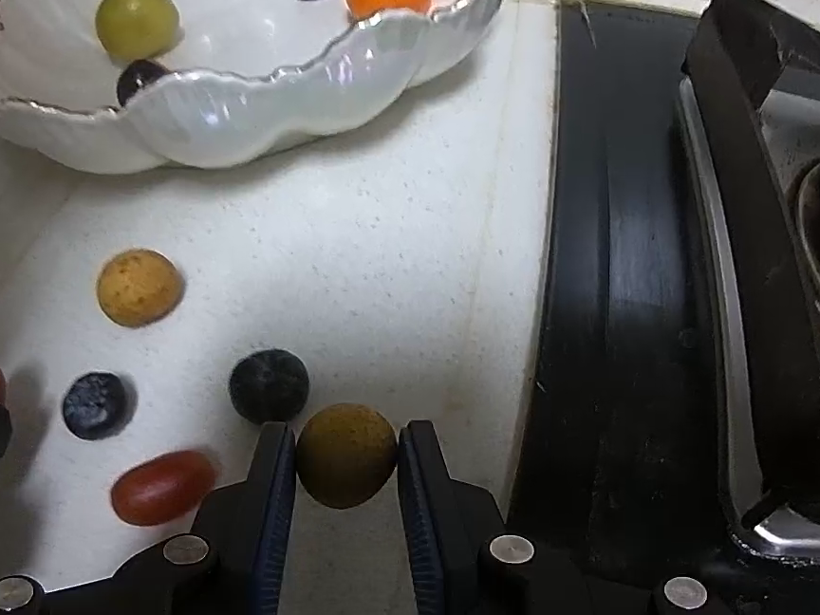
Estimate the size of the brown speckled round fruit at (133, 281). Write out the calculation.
Real span ~ 2.5 cm
Edges: (116, 255), (159, 319)
Apparent span = sqrt((159 - 116)**2 + (319 - 255)**2) = 77 px
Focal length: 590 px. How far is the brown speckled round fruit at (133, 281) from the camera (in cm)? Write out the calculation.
Depth = focal length * real span / apparent span = 590 * 2.5 / 77 = 19.2 cm
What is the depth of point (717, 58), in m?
0.171
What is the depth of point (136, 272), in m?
0.178
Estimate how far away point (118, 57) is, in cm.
29.9
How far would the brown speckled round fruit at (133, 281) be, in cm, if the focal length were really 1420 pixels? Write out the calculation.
Depth = focal length * real span / apparent span = 1420 * 2.5 / 77 = 46.1 cm
